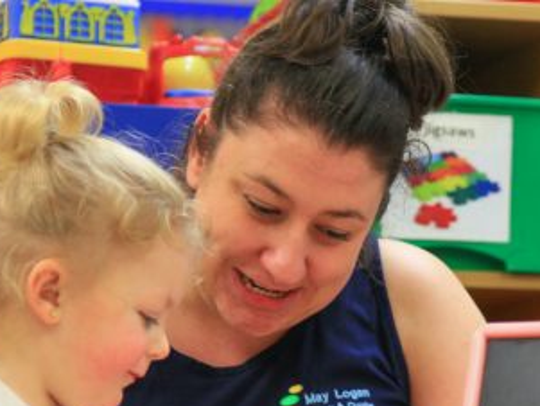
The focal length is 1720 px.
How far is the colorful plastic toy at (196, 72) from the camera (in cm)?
197.1
